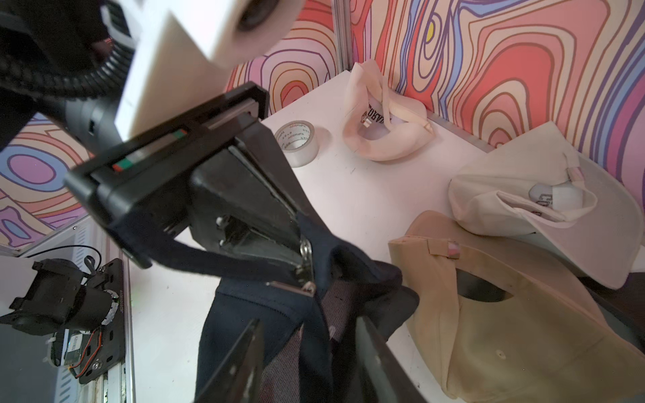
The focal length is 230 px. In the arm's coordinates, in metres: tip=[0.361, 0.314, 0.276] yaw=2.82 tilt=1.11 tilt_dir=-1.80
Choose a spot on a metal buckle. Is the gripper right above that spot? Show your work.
Metal buckle: at (306, 256)
Going straight down, the gripper lands at: (346, 364)
Offset right in the picture ≈ -0.001 m
Offset up in the picture ≈ 0.024 m
Picture right, in the arm's axes = (cos(yaw), sin(yaw)) = (cos(2.82), sin(2.82)) = (-0.949, 0.316)
Picture up, in the arm's axes = (-sin(yaw), cos(yaw)) = (-0.316, -0.949)
Move = offset right × picture right + offset up × picture up = -0.001 × (-0.949, 0.316) + 0.024 × (-0.316, -0.949) = (-0.007, -0.023) m
Target = tip + move = (0.361, 0.314) + (-0.007, -0.023) = (0.354, 0.291) m
Length of the move = √((-0.007)² + (-0.023)²) = 0.024 m
Lined up (within 0.02 m)? 0.024 ≥ 0.02, so no
